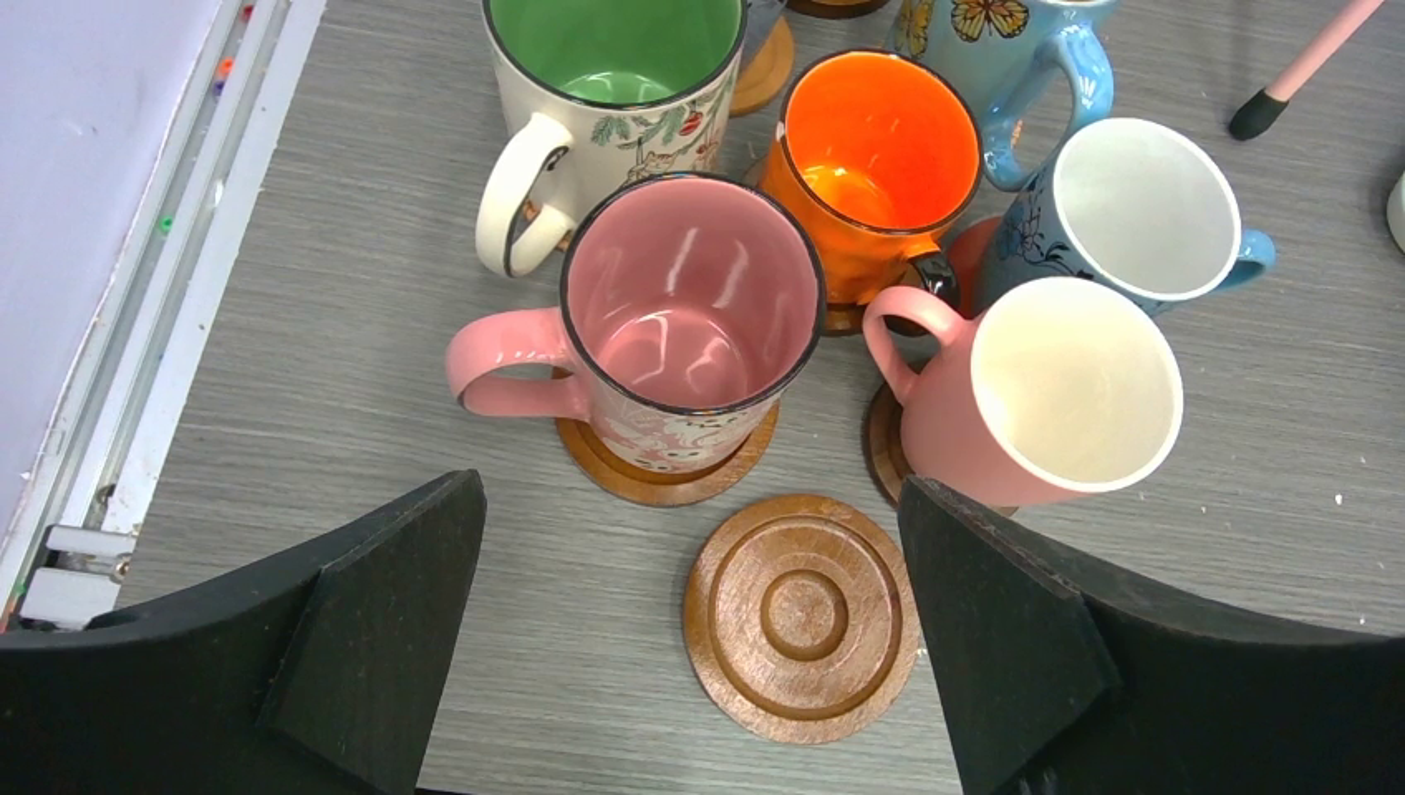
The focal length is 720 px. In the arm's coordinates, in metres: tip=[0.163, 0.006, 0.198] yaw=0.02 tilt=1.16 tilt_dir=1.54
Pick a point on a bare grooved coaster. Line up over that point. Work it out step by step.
Bare grooved coaster: pixel (797, 597)
Spot straight below the gripper: (648, 555)
Offset right in the picture ≈ 0.069 m
Offset up in the picture ≈ -0.018 m
Picture right, in the arm's axes = (cos(yaw), sin(yaw)) = (cos(0.02), sin(0.02)) = (1.000, 0.020)
Picture up, in the arm's axes = (-sin(yaw), cos(yaw)) = (-0.020, 1.000)
Move = offset right × picture right + offset up × picture up = 0.069 × (1.000, 0.020) + (-0.018) × (-0.020, 1.000) = (0.069, -0.017) m
Target = tip + move = (0.163, 0.006) + (0.069, -0.017) = (0.232, -0.011) m
Distance to move = √(0.069² + (-0.017)²) = 0.071 m
Lined up before moving (within 0.02 m)? 0.071 ≥ 0.02, so no
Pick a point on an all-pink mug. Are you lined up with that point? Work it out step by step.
All-pink mug: pixel (680, 332)
Spot straight below the gripper: (648, 555)
Offset right in the picture ≈ 0.012 m
Offset up in the picture ≈ 0.103 m
Picture right, in the arm's axes = (cos(yaw), sin(yaw)) = (cos(0.02), sin(0.02)) = (1.000, 0.020)
Picture up, in the arm's axes = (-sin(yaw), cos(yaw)) = (-0.020, 1.000)
Move = offset right × picture right + offset up × picture up = 0.012 × (1.000, 0.020) + 0.103 × (-0.020, 1.000) = (0.010, 0.103) m
Target = tip + move = (0.163, 0.006) + (0.010, 0.103) = (0.173, 0.109) m
Distance to move = √(0.010² + 0.103²) = 0.103 m
Lined up (within 0.02 m)? 0.103 ≥ 0.02, so no
